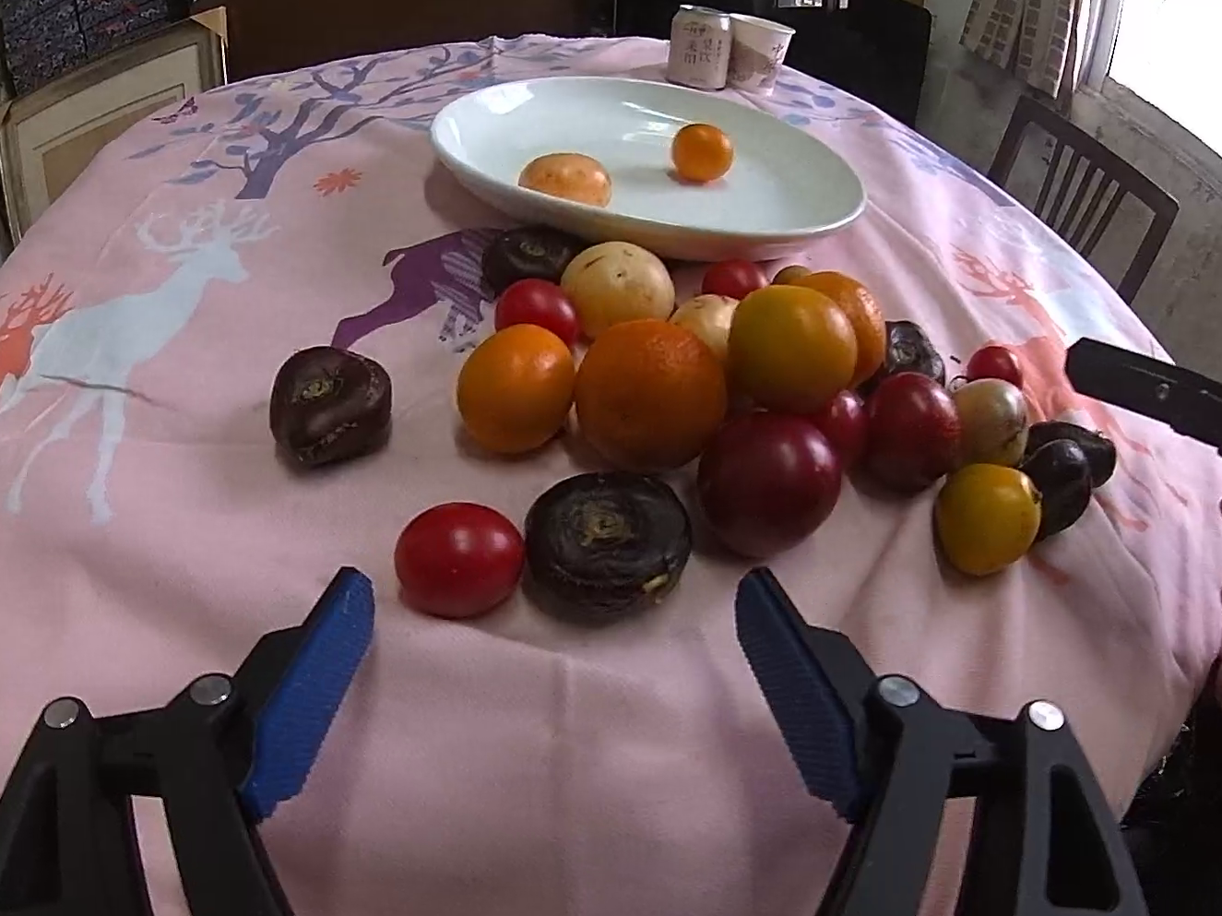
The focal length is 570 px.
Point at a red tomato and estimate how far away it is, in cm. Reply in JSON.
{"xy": [460, 557], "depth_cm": 13.0}
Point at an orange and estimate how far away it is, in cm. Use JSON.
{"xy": [650, 383], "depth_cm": 15.2}
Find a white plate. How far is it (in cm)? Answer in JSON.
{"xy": [788, 186], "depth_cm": 31.7}
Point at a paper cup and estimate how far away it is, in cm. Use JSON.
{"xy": [757, 50], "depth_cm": 46.9}
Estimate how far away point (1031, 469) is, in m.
0.153
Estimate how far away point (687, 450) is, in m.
0.157
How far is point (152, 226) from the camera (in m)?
0.276
